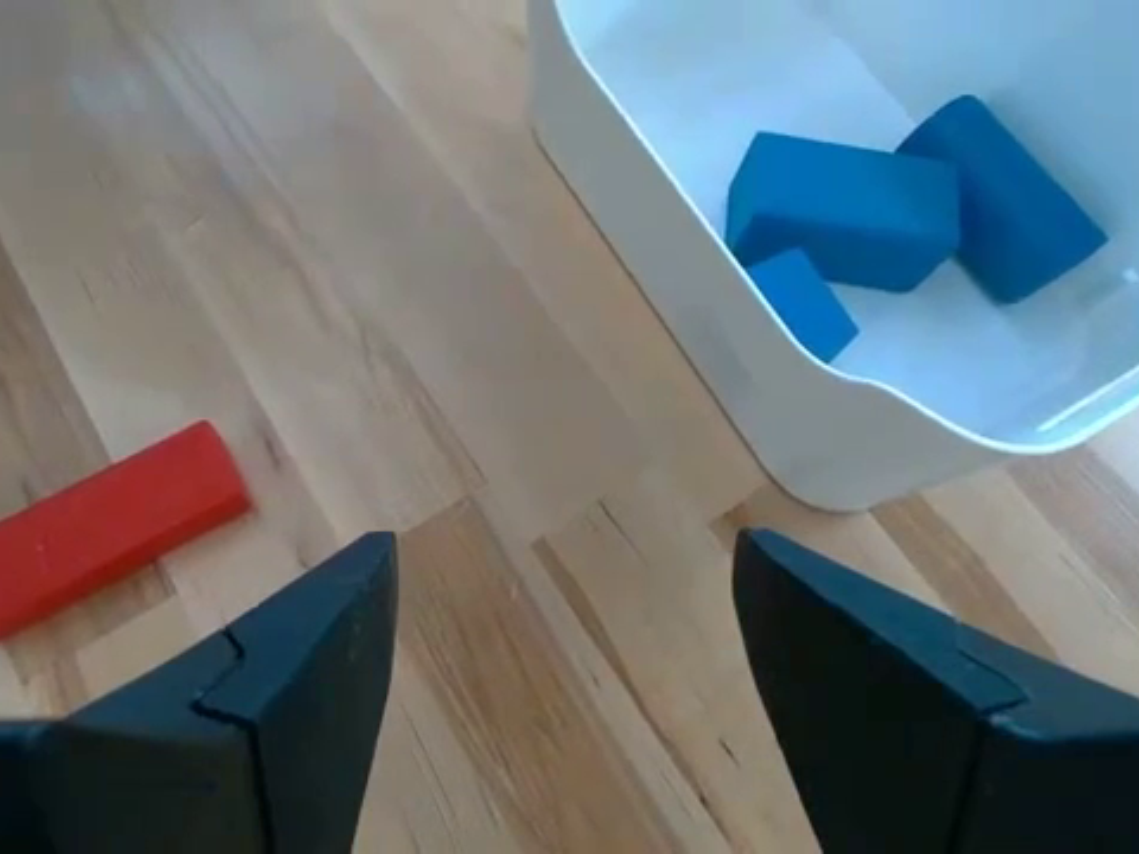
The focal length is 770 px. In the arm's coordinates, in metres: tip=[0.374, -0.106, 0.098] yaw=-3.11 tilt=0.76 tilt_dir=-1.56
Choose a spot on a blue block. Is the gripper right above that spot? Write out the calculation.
Blue block: pixel (1033, 236)
Going straight down, the gripper lands at: (533, 651)
Gap right in the image ≈ 0.151 m
Gap up in the image ≈ 0.119 m
Image right, in the arm's axes = (cos(yaw), sin(yaw)) = (cos(-3.11), sin(-3.11)) = (-1.000, -0.032)
Image up, in the arm's axes = (-sin(yaw), cos(yaw)) = (0.032, -1.000)
Move = gap right × image right + gap up × image up = 0.151 × (-1.000, -0.032) + 0.119 × (0.032, -1.000) = (-0.147, -0.124) m
Target = tip + move = (0.374, -0.106) + (-0.147, -0.124) = (0.227, -0.230) m
Length of the move = √((-0.147)² + (-0.124)²) = 0.192 m
Lined up (within 0.02 m)? 0.192 ≥ 0.02, so no
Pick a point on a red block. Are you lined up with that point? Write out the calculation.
Red block: pixel (157, 499)
Going straight down, the gripper lands at: (533, 651)
Gap right in the image ≈ -0.101 m
Gap up in the image ≈ 0.036 m
Image right, in the arm's axes = (cos(yaw), sin(yaw)) = (cos(-3.11), sin(-3.11)) = (-1.000, -0.032)
Image up, in the arm's axes = (-sin(yaw), cos(yaw)) = (0.032, -1.000)
Move = gap right × image right + gap up × image up = -0.101 × (-1.000, -0.032) + 0.036 × (0.032, -1.000) = (0.102, -0.033) m
Target = tip + move = (0.374, -0.106) + (0.102, -0.033) = (0.476, -0.139) m
Length of the move = √(0.102² + (-0.033)²) = 0.107 m
Lined up (within 0.02 m)? 0.107 ≥ 0.02, so no
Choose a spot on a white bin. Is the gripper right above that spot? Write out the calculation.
White bin: pixel (969, 383)
Going straight down, the gripper lands at: (533, 651)
Gap right in the image ≈ 0.139 m
Gap up in the image ≈ 0.083 m
Image right, in the arm's axes = (cos(yaw), sin(yaw)) = (cos(-3.11), sin(-3.11)) = (-1.000, -0.032)
Image up, in the arm's axes = (-sin(yaw), cos(yaw)) = (0.032, -1.000)
Move = gap right × image right + gap up × image up = 0.139 × (-1.000, -0.032) + 0.083 × (0.032, -1.000) = (-0.136, -0.087) m
Target = tip + move = (0.374, -0.106) + (-0.136, -0.087) = (0.238, -0.193) m
Length of the move = √((-0.136)² + (-0.087)²) = 0.161 m
Lined up (within 0.02 m)? 0.161 ≥ 0.02, so no
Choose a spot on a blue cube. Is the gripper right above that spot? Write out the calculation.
Blue cube: pixel (796, 288)
Going straight down, the gripper lands at: (533, 651)
Gap right in the image ≈ 0.073 m
Gap up in the image ≈ 0.096 m
Image right, in the arm's axes = (cos(yaw), sin(yaw)) = (cos(-3.11), sin(-3.11)) = (-1.000, -0.032)
Image up, in the arm's axes = (-sin(yaw), cos(yaw)) = (0.032, -1.000)
Move = gap right × image right + gap up × image up = 0.073 × (-1.000, -0.032) + 0.096 × (0.032, -1.000) = (-0.070, -0.098) m
Target = tip + move = (0.374, -0.106) + (-0.070, -0.098) = (0.304, -0.204) m
Length of the move = √((-0.070)² + (-0.098)²) = 0.120 m
Lined up (within 0.02 m)? 0.120 ≥ 0.02, so no
